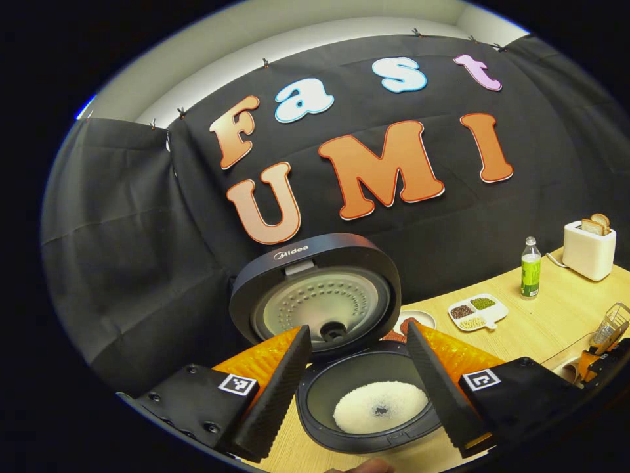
Q1. How far does the spot at (x=376, y=173) lie from the point of view of this shot? Round it. Use a full sentence.
A1. From where the picture was taken, the spot at (x=376, y=173) is about 0.59 metres away.

Q2. How much distance separates the camera from the spot at (x=496, y=272)? Round it. Use a full sentence.
A2. The spot at (x=496, y=272) sits 0.52 metres from the camera.

Q3. What's the range from the camera to the spot at (x=193, y=274)? Round it. Use a full sentence.
A3. The spot at (x=193, y=274) has a depth from the camera of 0.79 metres.

Q4. Checking: how far is the spot at (x=457, y=190) from my camera right now? Round it. Use a full sentence.
A4. The spot at (x=457, y=190) is at a depth of 0.52 metres.

Q5. For the spot at (x=187, y=269) and the spot at (x=290, y=373), which is farther from the camera? Use a full sentence.
A5. As for the spot at (x=187, y=269) and the spot at (x=290, y=373), the farther away is the spot at (x=187, y=269).

Q6. please estimate depth for the spot at (x=289, y=218)
Round it. Use a full sentence.
A6. Looking through the camera, the spot at (x=289, y=218) is about 0.75 metres away.

